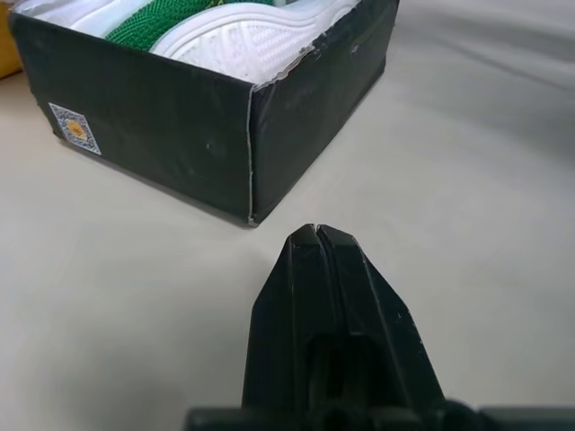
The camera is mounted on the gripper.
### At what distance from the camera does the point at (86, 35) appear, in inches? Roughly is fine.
About 5 inches.

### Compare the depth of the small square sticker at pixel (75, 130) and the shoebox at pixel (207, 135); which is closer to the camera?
The shoebox.

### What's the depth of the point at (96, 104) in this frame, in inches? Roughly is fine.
Approximately 6 inches.

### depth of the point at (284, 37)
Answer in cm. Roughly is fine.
It's about 17 centimetres away.

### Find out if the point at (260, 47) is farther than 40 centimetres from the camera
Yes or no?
No

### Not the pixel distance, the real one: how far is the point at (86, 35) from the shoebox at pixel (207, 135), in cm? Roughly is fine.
I get 6 centimetres.

